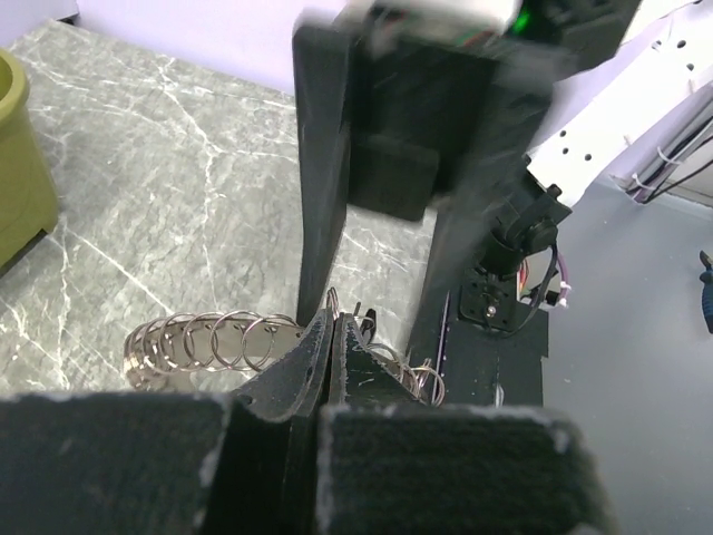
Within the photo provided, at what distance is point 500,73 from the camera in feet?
0.459

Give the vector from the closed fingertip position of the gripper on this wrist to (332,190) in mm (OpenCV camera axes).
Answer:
(-3, -48, 17)

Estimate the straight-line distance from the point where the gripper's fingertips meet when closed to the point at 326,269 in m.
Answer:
0.034

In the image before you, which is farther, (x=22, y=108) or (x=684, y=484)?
(x=684, y=484)

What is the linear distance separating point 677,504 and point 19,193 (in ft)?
2.335

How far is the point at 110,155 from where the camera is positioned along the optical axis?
568mm

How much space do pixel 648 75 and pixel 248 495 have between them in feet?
1.575

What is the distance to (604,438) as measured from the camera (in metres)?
0.455

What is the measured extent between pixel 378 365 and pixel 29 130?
465 millimetres

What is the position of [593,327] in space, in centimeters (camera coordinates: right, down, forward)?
(29.7, 7.1, 54.1)

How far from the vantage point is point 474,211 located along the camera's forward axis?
161 millimetres

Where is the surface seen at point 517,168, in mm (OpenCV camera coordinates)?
(57, -36, 154)

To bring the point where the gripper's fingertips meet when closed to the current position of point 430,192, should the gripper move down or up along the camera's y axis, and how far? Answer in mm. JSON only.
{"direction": "up", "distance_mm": 51}

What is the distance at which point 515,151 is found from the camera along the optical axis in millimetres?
151

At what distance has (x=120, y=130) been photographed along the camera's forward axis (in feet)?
1.962

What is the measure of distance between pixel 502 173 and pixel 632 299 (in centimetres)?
54.0

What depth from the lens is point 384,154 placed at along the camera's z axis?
179 mm

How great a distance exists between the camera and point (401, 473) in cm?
3.1

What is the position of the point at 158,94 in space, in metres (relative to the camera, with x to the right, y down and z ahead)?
(-0.299, -0.268, 0.660)

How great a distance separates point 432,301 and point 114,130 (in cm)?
59.4

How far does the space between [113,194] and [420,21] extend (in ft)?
1.642

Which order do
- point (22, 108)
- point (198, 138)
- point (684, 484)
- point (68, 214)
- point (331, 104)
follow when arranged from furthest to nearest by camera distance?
1. point (198, 138)
2. point (68, 214)
3. point (684, 484)
4. point (22, 108)
5. point (331, 104)

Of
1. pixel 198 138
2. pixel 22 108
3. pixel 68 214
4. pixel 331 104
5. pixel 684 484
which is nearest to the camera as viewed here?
pixel 331 104

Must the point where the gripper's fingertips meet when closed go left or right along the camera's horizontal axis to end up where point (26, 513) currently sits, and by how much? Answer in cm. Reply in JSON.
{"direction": "left", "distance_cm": 1.6}

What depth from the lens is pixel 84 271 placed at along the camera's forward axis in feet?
1.521

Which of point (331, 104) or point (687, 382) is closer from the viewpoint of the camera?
point (331, 104)

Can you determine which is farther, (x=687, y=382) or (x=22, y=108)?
(x=687, y=382)
